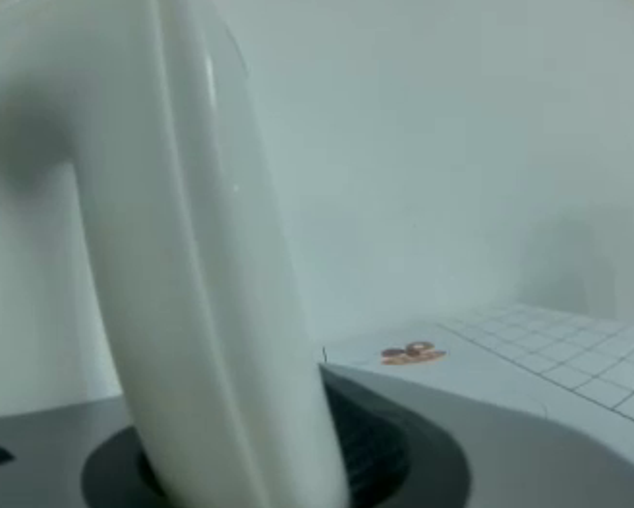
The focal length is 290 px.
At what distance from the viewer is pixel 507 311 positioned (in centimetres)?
69.2

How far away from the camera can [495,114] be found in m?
0.813

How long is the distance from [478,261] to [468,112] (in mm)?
452

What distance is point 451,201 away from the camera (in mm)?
799

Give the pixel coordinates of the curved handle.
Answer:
(174, 294)

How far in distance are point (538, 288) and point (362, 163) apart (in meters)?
0.679

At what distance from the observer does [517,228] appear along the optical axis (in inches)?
32.21

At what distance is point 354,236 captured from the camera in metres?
0.775

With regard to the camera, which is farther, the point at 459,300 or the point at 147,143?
the point at 459,300

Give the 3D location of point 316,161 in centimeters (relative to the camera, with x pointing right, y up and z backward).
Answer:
(0.0, 25.1, -76.6)

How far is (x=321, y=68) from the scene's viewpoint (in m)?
0.766

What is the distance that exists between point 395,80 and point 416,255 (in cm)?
52.4

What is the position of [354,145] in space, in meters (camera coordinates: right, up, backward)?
(0.109, 0.297, -0.775)

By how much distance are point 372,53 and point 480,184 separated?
515 mm

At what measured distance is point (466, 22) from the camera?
80.8cm

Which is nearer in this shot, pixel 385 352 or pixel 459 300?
pixel 385 352

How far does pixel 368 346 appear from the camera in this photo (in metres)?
0.687

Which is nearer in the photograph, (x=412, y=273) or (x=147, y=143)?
(x=147, y=143)
